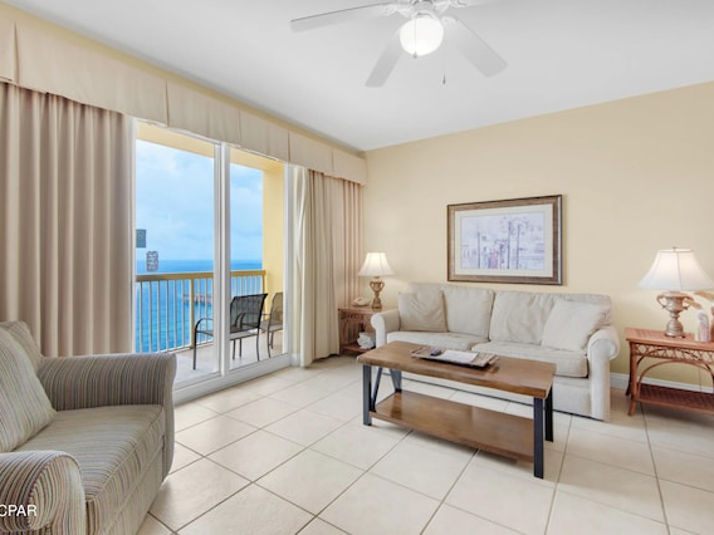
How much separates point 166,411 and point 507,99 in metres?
3.50

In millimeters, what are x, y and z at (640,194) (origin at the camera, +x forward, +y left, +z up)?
(3131, -2459, 640)

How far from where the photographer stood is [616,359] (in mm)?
3246

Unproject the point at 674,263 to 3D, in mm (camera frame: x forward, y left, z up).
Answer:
(2606, -2286, 32)

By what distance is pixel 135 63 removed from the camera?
7.91ft

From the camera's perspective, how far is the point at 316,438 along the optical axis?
7.54ft

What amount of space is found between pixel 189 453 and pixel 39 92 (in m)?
2.29

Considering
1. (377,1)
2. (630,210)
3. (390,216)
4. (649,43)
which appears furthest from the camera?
(390,216)

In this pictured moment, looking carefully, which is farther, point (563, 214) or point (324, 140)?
point (324, 140)

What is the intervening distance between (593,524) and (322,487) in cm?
124

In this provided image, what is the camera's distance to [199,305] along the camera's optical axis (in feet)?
13.4

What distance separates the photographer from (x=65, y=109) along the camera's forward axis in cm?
210

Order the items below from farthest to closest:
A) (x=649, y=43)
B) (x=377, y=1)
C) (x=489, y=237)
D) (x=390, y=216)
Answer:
(x=390, y=216) > (x=489, y=237) > (x=649, y=43) > (x=377, y=1)

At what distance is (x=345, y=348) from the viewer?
4.28m

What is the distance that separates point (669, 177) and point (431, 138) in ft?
7.28

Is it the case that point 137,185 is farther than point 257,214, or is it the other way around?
point 257,214

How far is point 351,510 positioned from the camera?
5.42 ft

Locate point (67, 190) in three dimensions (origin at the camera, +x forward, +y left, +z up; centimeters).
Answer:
(209, 175, 47)

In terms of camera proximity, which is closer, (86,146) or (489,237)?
(86,146)

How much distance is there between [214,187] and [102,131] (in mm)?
969

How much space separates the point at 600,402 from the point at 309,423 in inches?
81.3

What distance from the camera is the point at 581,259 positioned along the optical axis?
11.1ft

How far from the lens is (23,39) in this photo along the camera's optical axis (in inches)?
72.7
